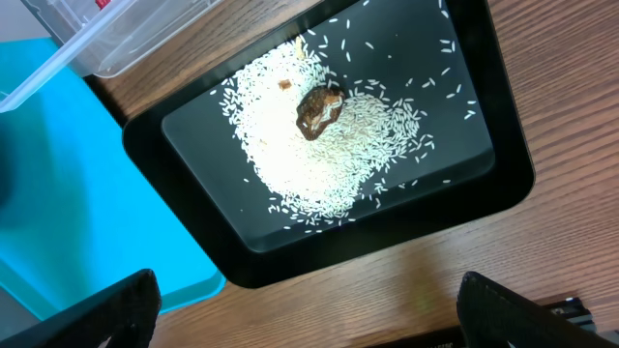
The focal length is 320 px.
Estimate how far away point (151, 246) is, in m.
0.347
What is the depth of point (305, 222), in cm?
30.5
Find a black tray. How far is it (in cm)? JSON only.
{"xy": [261, 252], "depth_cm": 32.7}
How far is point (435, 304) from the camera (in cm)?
33.4
